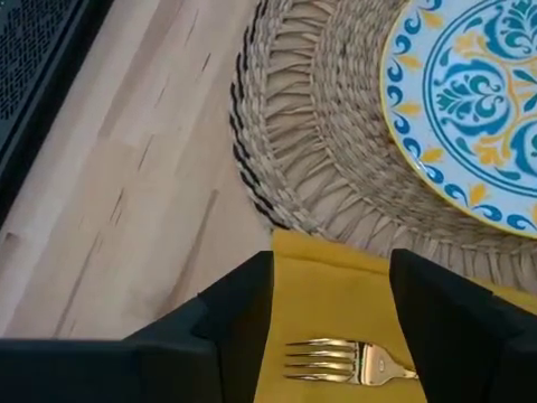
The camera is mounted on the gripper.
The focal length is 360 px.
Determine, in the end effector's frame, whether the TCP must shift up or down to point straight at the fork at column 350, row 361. down
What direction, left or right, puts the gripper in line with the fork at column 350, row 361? right
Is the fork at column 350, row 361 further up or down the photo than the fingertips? down
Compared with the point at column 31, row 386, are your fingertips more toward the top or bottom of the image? top
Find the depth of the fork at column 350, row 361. about 217 mm
